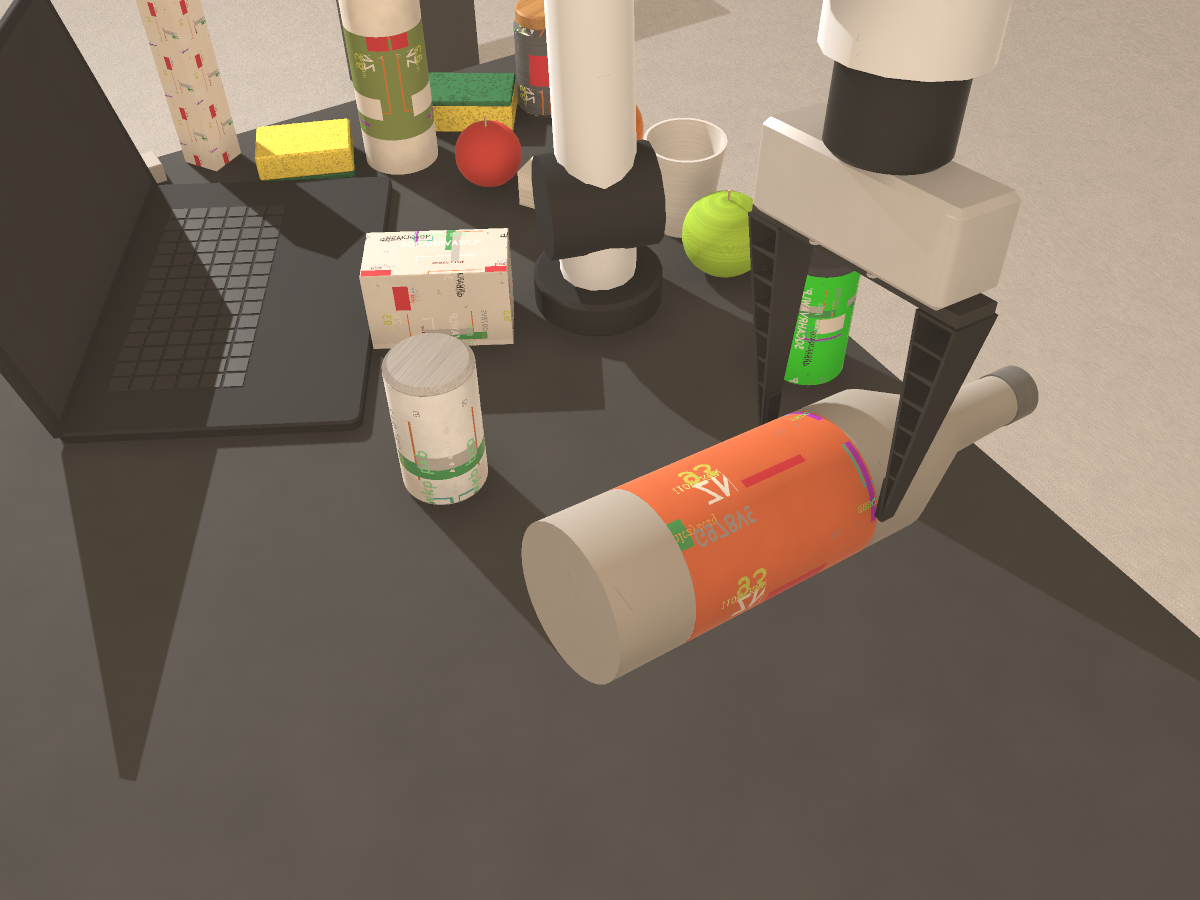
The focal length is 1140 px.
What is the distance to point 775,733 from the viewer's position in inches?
28.92

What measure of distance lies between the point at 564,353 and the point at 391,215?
27.4 cm

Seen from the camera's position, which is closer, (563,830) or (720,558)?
(720,558)

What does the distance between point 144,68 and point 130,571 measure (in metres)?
2.464

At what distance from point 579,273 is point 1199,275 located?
5.837 feet

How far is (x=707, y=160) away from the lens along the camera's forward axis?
1038 millimetres

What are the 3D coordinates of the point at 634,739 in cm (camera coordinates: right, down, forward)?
(2.2, 18.6, 73.2)

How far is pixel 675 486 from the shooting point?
499mm

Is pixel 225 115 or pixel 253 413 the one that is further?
pixel 225 115

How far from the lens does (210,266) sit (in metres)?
1.063

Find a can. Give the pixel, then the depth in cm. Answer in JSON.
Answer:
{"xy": [436, 417], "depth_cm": 80.1}

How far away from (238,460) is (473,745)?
12.83 inches

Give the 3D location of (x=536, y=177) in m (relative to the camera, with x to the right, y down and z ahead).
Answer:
(-0.053, -0.230, 0.962)

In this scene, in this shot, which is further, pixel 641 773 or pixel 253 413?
pixel 253 413

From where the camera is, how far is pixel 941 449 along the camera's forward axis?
1.858 feet

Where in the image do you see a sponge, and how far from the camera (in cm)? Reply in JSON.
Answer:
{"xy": [305, 151], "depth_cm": 115.9}

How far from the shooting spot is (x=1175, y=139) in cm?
262.6

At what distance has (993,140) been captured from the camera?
2.630 m

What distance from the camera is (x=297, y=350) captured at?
98.0 cm
